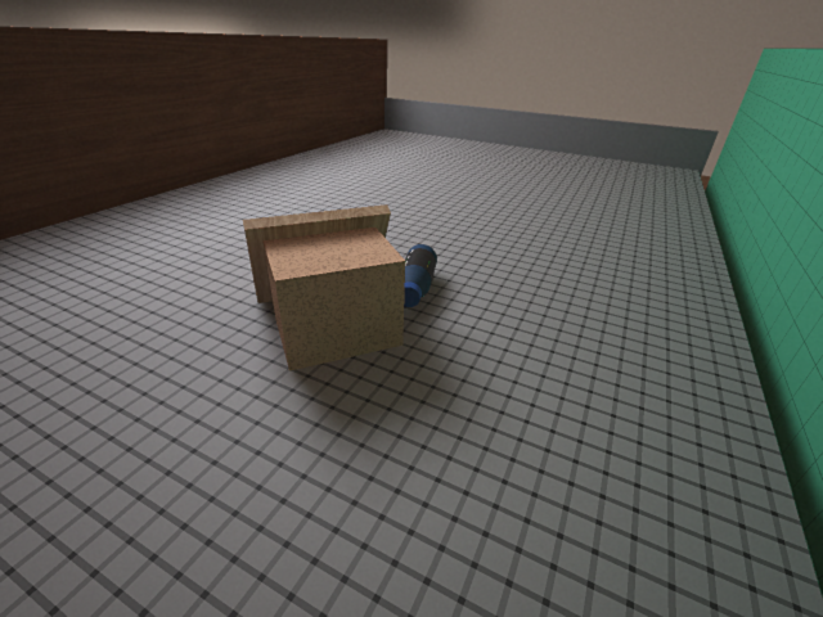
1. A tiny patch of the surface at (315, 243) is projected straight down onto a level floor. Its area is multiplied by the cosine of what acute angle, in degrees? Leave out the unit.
0
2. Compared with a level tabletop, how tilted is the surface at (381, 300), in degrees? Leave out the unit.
90
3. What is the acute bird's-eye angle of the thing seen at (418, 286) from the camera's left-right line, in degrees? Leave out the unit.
80
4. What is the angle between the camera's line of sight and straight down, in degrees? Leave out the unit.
57
